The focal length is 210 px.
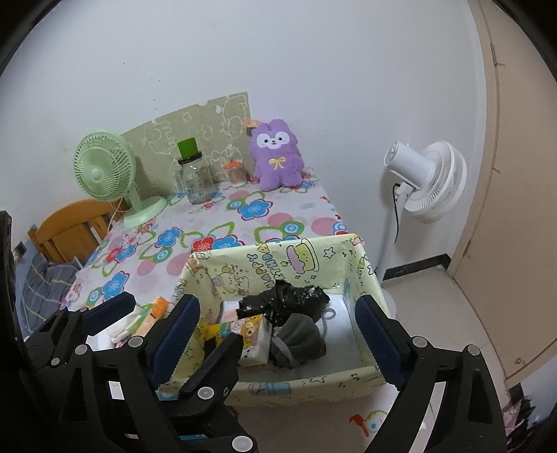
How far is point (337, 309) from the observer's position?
254 mm

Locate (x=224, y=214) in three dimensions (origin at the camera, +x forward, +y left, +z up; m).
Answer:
(0.513, 0.129, 0.061)

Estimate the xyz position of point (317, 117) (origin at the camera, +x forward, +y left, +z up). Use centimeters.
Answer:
(59.6, -12.9, 38.4)

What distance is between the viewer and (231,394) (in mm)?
125

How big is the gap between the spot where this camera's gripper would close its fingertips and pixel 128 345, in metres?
0.090

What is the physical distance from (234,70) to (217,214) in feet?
1.458

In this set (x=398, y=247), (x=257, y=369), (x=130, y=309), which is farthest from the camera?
(x=398, y=247)

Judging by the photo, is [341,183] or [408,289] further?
[408,289]

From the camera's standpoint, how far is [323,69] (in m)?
0.496

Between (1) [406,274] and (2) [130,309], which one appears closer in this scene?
(2) [130,309]

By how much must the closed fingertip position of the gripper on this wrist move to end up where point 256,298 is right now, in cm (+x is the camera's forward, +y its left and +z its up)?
(10.8, 2.4, -3.2)

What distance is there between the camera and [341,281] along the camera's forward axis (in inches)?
10.15

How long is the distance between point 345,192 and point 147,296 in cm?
71.3

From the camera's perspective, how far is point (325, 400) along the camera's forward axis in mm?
158

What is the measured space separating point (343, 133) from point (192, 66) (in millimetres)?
539

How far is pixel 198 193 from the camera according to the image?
1.867ft

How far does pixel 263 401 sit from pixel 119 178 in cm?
58.9

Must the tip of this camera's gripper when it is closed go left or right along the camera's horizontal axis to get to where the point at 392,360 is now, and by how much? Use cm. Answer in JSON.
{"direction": "right", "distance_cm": 4.6}

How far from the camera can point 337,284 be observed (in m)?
0.264

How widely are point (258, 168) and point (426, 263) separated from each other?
46.15 inches

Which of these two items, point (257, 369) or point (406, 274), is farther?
point (406, 274)

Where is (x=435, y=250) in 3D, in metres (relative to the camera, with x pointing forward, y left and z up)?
(1.031, -0.954, -0.067)

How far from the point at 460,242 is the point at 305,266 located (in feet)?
4.031

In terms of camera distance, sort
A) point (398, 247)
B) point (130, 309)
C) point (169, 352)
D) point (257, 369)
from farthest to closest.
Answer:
point (398, 247) > point (257, 369) > point (130, 309) > point (169, 352)

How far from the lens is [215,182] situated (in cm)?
70.0

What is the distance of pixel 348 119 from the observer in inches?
23.61

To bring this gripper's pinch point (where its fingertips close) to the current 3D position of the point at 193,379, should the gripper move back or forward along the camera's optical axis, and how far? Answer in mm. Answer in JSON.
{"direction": "back", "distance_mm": 55}
